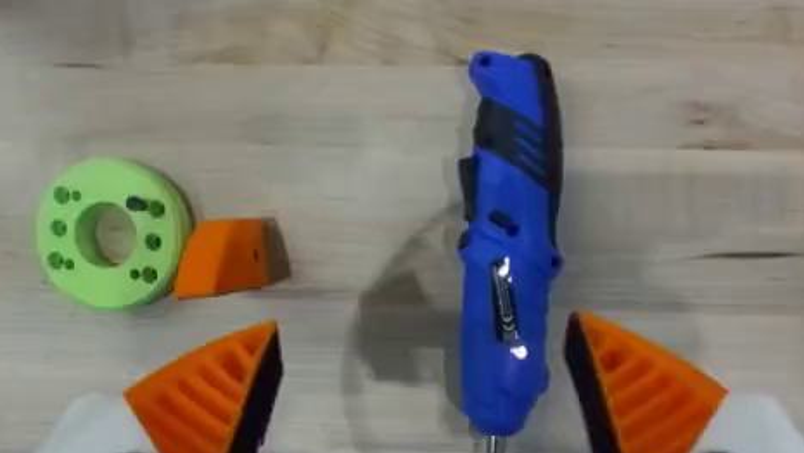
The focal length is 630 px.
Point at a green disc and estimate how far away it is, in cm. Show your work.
Pixel: (101, 184)
Edge pixels: (83, 303), (134, 165)
Size in pixels = sqrt((134 - 83)^2 + (303 - 165)^2) = 147 px
Physical size ≈ 8.6 cm
Distance from the camera = focal length * physical size / size in pixels = 630 * 8.6 / 147 = 36.9 cm
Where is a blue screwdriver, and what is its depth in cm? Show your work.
Pixel: (512, 170)
Edge pixels: (510, 56), (510, 434)
Size in pixels = 434 - 56 = 378 px
Physical size ≈ 19.7 cm
Distance from the camera = focal length * physical size / size in pixels = 630 * 19.7 / 378 = 32.8 cm
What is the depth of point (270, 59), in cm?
36.9
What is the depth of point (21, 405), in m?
0.399
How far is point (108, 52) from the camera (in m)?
0.376
